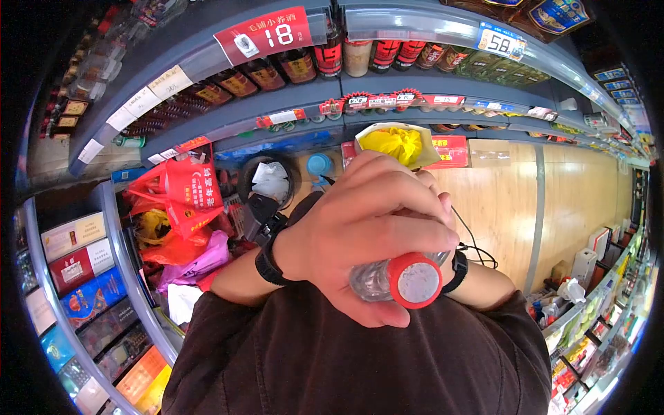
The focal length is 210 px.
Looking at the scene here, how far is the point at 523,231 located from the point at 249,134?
2329 mm

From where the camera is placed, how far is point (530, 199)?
143.9 cm

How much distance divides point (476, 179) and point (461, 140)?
1.761 ft

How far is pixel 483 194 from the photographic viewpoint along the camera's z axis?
4.722ft

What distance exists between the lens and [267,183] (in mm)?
1265

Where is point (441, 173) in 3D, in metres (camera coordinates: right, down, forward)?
(0.745, -0.281, 1.410)

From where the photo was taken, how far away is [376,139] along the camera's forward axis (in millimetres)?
826

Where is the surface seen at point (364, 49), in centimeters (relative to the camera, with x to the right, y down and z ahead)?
(5.4, -34.5, 35.4)

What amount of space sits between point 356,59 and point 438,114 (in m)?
0.645

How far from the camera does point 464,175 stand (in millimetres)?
1413

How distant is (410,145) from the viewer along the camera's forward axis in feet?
2.588

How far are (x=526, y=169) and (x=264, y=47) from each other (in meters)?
2.145

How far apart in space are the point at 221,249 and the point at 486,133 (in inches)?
69.04

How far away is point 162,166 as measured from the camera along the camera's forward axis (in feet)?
2.066

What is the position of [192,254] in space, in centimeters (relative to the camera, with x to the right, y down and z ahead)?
(-56.3, 16.1, 66.9)

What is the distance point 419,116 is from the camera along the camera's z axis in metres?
0.853

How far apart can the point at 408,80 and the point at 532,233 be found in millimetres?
2139

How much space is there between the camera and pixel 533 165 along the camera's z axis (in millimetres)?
1343
